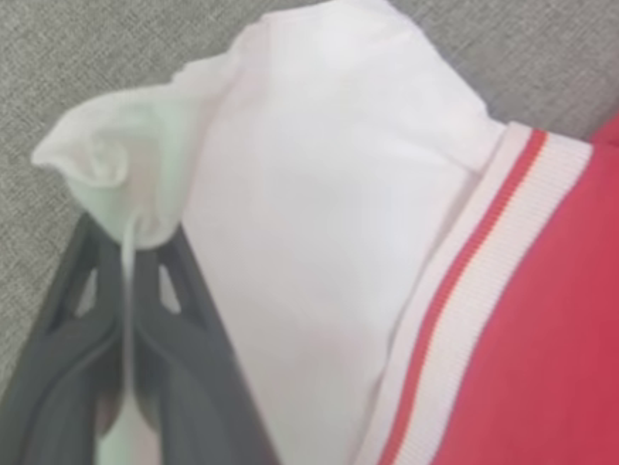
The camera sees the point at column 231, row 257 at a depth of seventeen centimetres.
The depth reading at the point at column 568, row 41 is twenty centimetres.
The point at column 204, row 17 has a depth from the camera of nineteen centimetres.
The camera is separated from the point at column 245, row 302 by seventeen centimetres.
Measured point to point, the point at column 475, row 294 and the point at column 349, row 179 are four centimetres apart.
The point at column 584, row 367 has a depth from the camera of nineteen centimetres.
